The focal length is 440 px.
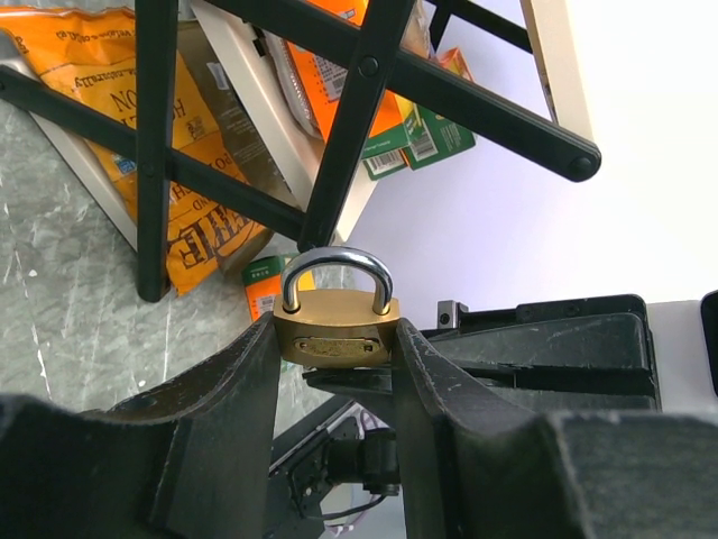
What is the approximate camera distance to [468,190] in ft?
2.683

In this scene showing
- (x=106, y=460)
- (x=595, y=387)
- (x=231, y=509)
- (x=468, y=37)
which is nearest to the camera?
(x=106, y=460)

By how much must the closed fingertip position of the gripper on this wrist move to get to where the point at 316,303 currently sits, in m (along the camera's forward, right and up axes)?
(-0.019, -0.006, 0.008)

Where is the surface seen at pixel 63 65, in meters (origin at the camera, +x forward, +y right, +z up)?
(0.370, -0.250, 0.176)

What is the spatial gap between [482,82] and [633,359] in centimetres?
74.1

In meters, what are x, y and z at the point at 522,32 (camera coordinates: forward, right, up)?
(0.641, 0.243, 0.354)

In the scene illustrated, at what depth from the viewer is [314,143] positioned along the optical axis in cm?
37.1

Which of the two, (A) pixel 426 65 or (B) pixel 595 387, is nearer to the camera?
(B) pixel 595 387

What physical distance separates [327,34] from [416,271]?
2.093 ft

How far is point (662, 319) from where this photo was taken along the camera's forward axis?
192 mm

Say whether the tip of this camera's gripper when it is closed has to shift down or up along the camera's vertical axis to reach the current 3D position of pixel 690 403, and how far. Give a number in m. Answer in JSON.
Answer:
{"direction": "down", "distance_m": 0.038}

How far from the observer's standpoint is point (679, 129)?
2.219 ft

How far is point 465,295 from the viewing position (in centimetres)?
84.5

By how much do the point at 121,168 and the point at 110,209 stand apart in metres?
0.049

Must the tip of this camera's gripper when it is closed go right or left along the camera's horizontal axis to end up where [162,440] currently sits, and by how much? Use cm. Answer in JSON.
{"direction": "left", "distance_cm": 1.7}

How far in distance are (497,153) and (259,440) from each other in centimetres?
78.1

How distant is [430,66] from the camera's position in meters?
0.271

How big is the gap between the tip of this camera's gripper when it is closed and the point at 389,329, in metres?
0.027

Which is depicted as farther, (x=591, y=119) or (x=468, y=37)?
(x=468, y=37)

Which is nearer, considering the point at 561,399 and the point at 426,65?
the point at 561,399

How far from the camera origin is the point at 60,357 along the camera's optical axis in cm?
37.4

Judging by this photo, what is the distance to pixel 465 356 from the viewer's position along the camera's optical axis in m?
0.164

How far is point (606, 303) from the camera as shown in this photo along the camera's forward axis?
0.175 metres

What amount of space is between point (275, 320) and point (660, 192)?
0.775 m

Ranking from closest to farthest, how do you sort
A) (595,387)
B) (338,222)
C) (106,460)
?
(106,460), (595,387), (338,222)

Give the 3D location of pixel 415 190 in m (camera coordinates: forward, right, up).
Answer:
(0.860, 0.114, 0.160)

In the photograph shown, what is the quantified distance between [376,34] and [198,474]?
259mm
